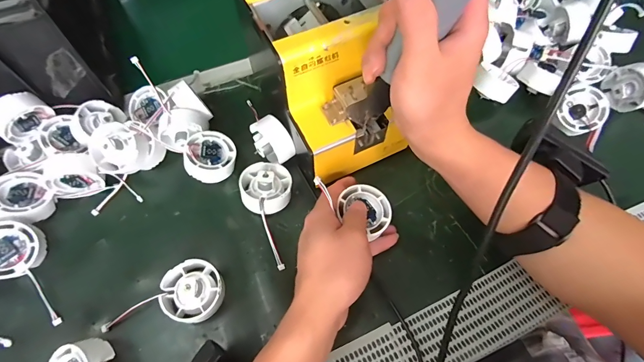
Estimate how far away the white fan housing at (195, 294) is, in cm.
31.2
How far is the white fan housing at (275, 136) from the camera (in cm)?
37.5
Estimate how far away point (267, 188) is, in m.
0.344
